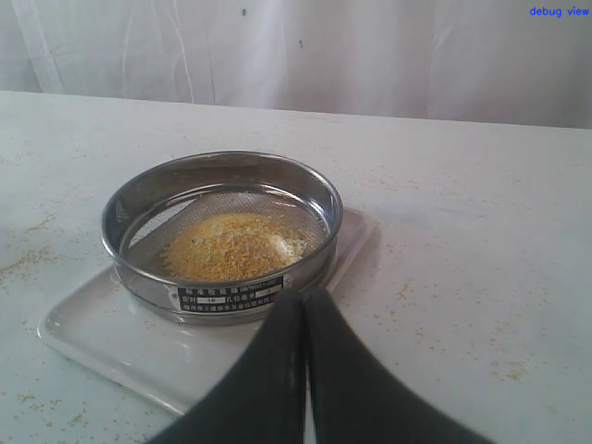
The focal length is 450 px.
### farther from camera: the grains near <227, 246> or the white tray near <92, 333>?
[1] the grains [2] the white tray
1

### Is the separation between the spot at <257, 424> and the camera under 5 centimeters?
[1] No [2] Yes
1

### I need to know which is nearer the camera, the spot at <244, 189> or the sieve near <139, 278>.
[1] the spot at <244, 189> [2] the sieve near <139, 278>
2

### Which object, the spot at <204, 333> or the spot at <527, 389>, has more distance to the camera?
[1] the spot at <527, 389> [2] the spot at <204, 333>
2

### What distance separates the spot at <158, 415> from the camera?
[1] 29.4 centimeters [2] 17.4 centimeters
1

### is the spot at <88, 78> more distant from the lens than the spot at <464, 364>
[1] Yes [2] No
1

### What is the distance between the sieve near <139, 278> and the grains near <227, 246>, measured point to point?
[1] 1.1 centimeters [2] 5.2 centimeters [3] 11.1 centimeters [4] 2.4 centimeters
3

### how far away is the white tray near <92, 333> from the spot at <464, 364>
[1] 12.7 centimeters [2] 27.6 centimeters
2

